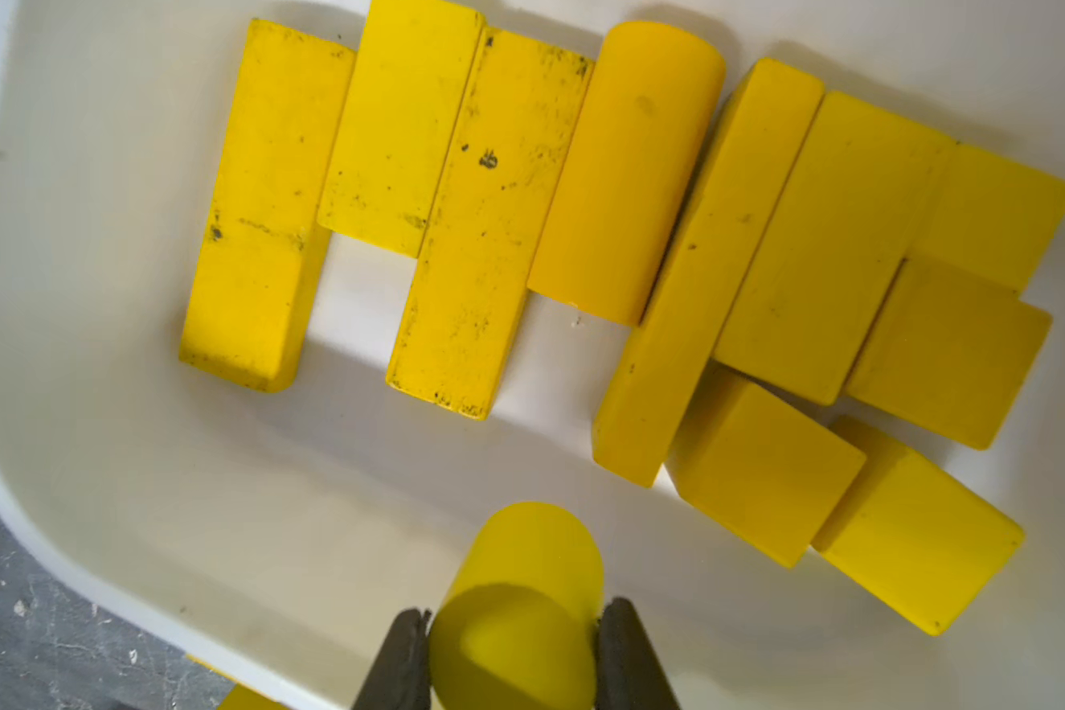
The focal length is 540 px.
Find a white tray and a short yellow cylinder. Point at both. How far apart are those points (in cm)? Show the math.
White tray: pixel (1062, 21), depth ≈ 9.9 cm
Short yellow cylinder: pixel (510, 640), depth ≈ 8.3 cm
Offset across the image ≈ 14.1 cm
Depth offset = 9.9 - 8.3 = 1.6 cm
Distance = √(offset across the image² + depth offset²) = √(14.1² + 1.6²) = 14.2 cm
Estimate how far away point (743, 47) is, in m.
0.127
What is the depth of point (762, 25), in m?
0.117
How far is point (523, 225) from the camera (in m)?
0.137
